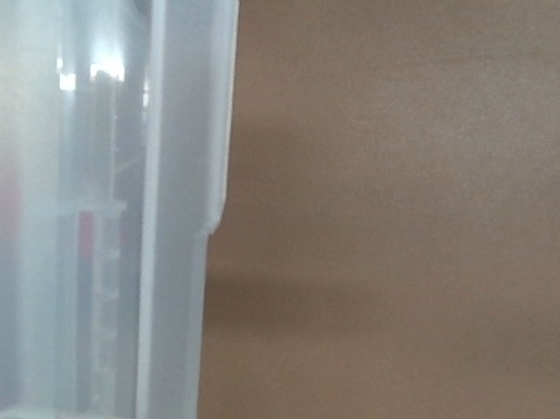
(1) the camera and the point at (372, 281) less than 40 cm apart?
Solution: yes
(2) How far does the camera sit from the point at (31, 260)? [centimeters]
Solution: Its depth is about 27.1 cm.
(3) If I'm looking through this camera, how far away is the point at (233, 238)? [centimeters]
Solution: Estimated at 31.5 cm.
(4) Depth to the point at (459, 107), please. [centimeters]
Solution: Maybe 29.9 cm.
(5) What's the distance from my viewpoint to the point at (439, 73)? [centimeters]
Solution: About 29.8 cm.
